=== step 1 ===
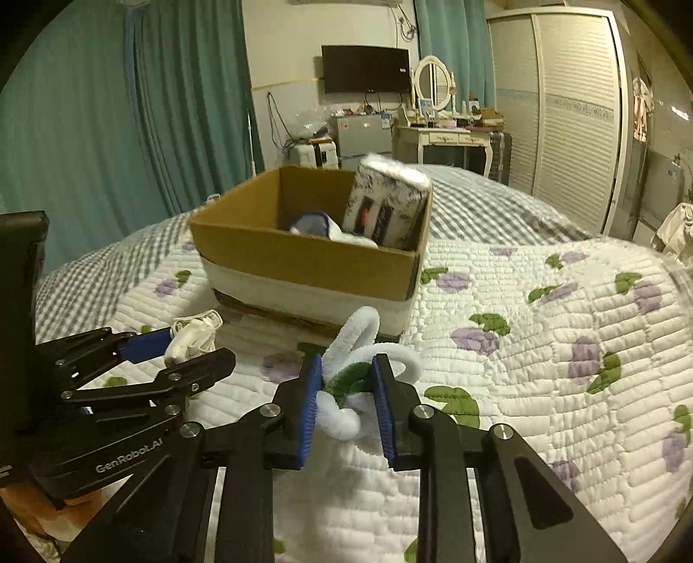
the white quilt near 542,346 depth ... 0.6 feet.
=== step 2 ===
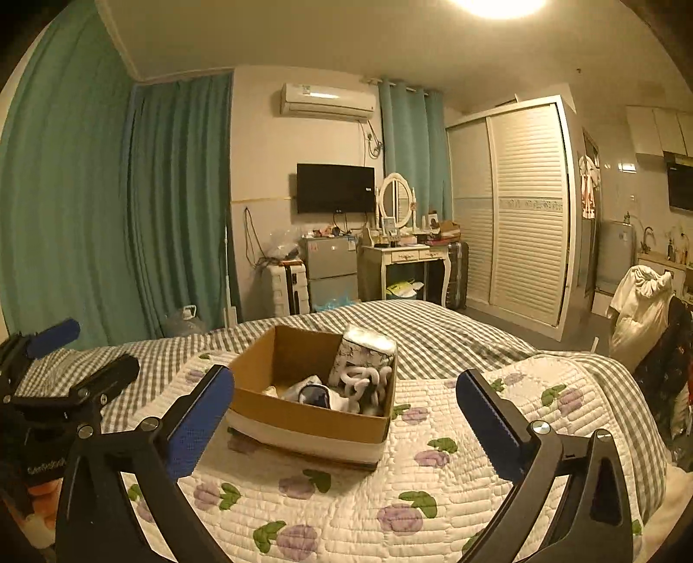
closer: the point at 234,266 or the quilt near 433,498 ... The quilt near 433,498.
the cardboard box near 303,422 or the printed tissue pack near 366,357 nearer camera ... The cardboard box.
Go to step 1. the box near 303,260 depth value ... 0.7 feet.
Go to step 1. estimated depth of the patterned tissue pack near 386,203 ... 0.9 feet.
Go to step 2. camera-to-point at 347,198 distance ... 7.4 feet.
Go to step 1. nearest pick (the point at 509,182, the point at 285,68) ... The point at 285,68.
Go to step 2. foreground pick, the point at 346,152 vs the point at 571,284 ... The point at 571,284.
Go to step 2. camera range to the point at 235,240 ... 6.6 feet.
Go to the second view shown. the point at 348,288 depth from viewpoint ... 6.8 feet.
